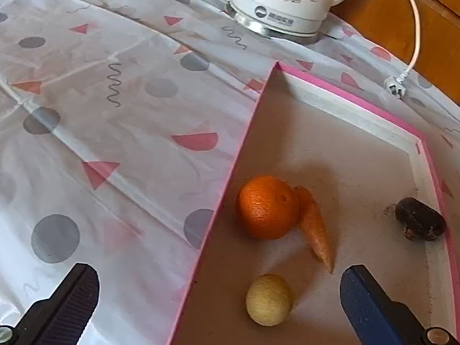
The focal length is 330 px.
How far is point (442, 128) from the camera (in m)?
0.410
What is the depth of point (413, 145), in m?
0.315
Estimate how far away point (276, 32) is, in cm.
42.7
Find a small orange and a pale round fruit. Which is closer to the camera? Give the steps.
Small orange: pixel (267, 201), depth ≈ 18.1 cm
Pale round fruit: pixel (269, 299), depth ≈ 15.3 cm
Compare the depths: 15.3 < 18.1
Closer to the camera: pale round fruit
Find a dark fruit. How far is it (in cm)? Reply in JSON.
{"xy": [422, 223], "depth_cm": 21.6}
